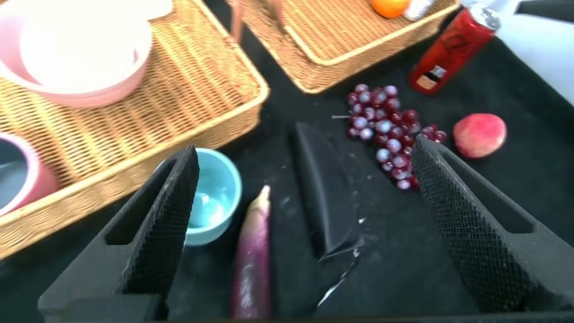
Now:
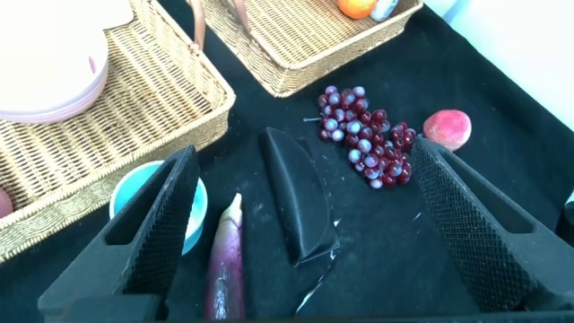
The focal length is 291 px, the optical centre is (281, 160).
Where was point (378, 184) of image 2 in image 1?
[406, 185]
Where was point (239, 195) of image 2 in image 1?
[267, 187]
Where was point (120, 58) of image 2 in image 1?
[157, 49]
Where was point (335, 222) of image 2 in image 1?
[360, 221]
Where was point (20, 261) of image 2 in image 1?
[61, 236]
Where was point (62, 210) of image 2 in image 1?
[101, 191]
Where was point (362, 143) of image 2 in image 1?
[391, 142]
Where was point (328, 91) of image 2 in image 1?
[359, 89]
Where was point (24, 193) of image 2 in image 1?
[68, 172]
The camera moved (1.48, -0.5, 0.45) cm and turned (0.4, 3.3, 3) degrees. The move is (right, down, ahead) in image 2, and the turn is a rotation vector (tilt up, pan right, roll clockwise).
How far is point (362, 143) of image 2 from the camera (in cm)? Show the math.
Same point in image 1: (391, 142)
Lens distortion: small
Corrected for the turn = (391, 142) rotated by (-0.4, -3.3, -3) degrees = (371, 139)
Disparity in x = 371 - 362 = 9 px, too small to triangulate
Depth by eye ≈ 40.3 cm
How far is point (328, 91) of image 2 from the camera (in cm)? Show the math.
Same point in image 1: (359, 89)
Lens distortion: small
Corrected for the turn = (359, 89) rotated by (-0.4, -3.3, -3) degrees = (337, 89)
Disparity in x = 337 - 328 = 9 px, too small to triangulate
Depth by eye ≈ 44.4 cm
